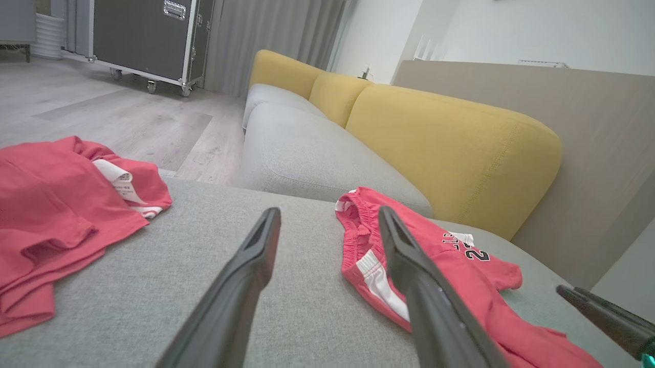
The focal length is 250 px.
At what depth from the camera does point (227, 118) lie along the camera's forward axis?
213.2 cm

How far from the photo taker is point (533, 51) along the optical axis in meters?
1.18

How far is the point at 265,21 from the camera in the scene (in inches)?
116.19

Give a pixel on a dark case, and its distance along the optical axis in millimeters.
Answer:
(148, 35), 1888 millimeters

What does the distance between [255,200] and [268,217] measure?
0.28 metres

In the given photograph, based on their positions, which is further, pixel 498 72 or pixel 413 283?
pixel 498 72

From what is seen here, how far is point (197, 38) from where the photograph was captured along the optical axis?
2163mm

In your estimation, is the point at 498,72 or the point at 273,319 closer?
the point at 273,319

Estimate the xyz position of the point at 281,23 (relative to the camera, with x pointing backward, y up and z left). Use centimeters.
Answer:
(-300.5, 211.7, 57.5)

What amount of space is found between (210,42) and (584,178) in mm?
3548

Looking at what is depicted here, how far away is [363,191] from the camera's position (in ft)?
1.35

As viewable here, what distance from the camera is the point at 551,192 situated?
80.2 cm

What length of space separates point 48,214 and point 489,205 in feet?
2.95

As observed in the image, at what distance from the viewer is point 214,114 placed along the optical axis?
2.12 m

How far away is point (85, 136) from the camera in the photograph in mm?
1099

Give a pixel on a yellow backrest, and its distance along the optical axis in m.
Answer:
(450,148), 0.828 m

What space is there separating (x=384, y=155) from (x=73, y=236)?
111.2 cm

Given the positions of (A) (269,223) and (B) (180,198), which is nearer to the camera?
(A) (269,223)

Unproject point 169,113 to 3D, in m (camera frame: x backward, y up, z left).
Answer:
(-1.754, 0.589, 1.131)
